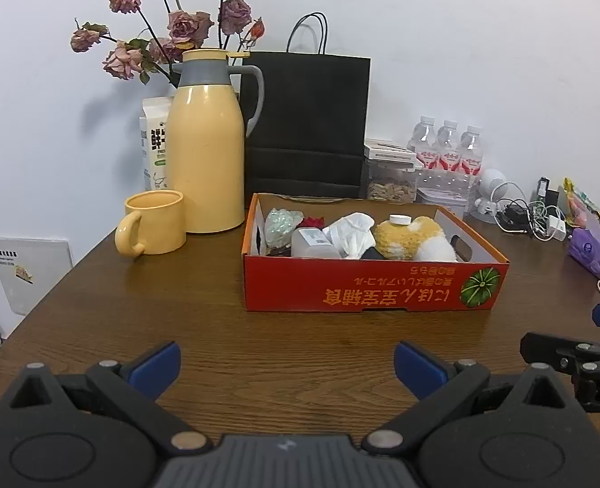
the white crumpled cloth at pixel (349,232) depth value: 445 mm.
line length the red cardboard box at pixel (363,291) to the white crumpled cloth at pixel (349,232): 103 mm.
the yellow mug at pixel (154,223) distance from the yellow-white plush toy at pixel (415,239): 370 mm.
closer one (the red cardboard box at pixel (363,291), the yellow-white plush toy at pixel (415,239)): The red cardboard box.
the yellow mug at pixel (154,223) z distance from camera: 464 mm.
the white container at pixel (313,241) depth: 394 mm.
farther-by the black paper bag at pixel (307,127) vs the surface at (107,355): 364 mm.
